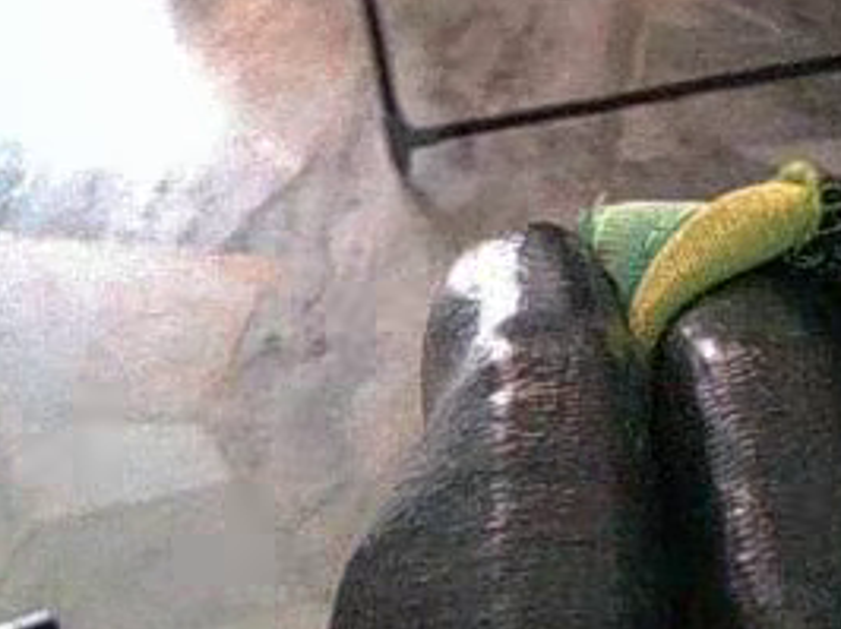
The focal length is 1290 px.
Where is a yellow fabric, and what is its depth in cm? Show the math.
Location: (750, 229)
Edge pixels: (629, 309), (817, 180)
Span in the image = sqrt((817 - 629)^2 + (309 - 180)^2) = 228 px
Actual span ≈ 1.5 cm
Depth = focal length * actual span / span in the image = 1290 * 1.5 / 228 = 8.5 cm
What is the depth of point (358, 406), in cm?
107.0
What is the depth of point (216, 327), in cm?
115.0
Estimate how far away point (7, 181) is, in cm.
131.9
